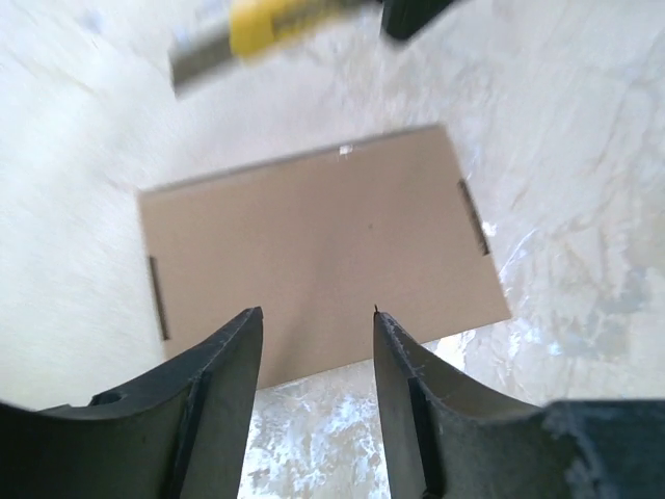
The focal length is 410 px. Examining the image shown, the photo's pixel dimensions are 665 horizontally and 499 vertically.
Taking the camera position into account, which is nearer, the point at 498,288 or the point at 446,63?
the point at 498,288

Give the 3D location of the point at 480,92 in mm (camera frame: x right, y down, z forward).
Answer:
(108, -123, 309)

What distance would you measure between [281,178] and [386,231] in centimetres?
7.3

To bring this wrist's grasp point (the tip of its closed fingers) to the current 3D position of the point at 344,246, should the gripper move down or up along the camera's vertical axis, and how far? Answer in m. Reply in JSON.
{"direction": "up", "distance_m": 0.028}

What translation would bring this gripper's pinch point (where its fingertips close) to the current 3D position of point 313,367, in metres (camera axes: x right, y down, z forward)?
(-0.007, 0.041, 0.082)

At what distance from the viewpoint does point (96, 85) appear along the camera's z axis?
0.969 feet

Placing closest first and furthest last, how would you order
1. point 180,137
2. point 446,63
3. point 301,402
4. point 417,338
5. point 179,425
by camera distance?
point 179,425 → point 417,338 → point 301,402 → point 180,137 → point 446,63

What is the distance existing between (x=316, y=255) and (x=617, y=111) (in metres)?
0.26

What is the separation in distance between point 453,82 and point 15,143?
1.060ft

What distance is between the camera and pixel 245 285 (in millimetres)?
237

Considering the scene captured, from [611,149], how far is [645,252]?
0.265 ft

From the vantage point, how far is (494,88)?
1.016 ft

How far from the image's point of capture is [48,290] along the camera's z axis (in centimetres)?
26.4

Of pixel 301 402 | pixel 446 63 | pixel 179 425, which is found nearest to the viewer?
pixel 179 425

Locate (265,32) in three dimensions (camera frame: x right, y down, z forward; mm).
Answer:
(-28, -82, 150)

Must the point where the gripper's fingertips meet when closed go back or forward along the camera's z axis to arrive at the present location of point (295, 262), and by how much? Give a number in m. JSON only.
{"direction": "forward", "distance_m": 0.094}

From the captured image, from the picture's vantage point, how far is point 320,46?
31.1 cm

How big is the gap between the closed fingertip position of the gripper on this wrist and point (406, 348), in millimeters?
51

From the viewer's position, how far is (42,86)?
29.4cm

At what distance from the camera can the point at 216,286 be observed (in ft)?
0.78

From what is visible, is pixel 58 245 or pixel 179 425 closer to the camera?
pixel 179 425

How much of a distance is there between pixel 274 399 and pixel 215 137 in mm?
186

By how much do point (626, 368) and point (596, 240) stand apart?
0.09 metres

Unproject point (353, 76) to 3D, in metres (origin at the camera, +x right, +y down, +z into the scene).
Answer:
(0.011, -0.134, 0.306)

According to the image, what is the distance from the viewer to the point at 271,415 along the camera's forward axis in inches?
10.00

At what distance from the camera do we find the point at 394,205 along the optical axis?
252 mm

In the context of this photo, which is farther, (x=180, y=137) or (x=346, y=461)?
(x=180, y=137)
